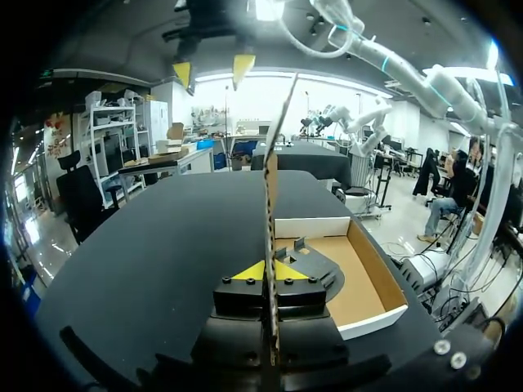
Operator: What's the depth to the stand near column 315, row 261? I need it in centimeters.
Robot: 23.3 cm.
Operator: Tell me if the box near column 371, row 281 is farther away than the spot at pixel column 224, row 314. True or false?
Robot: True.
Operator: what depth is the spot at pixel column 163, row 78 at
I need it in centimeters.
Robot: 277.4 cm.
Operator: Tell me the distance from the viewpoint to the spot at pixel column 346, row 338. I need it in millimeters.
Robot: 120 mm.
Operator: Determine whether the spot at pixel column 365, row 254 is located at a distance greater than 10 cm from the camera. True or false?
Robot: True.
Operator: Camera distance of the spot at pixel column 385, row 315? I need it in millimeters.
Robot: 114 mm.
